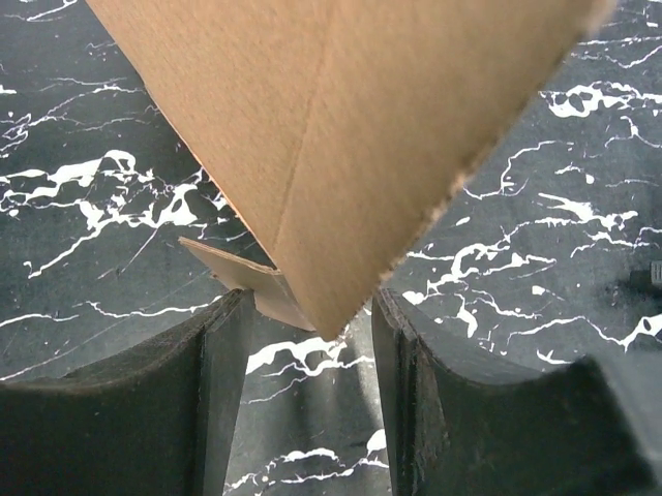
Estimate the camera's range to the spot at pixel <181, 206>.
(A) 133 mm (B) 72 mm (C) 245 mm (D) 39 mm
C
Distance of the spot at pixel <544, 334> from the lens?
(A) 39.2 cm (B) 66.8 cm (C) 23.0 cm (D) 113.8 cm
C
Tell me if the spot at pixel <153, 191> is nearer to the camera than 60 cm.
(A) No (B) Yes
B
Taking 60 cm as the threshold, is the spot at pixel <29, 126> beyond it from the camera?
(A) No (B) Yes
A
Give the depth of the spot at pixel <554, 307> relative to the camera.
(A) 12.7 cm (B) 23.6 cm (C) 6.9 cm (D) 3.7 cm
B
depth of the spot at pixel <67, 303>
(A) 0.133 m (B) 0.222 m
B
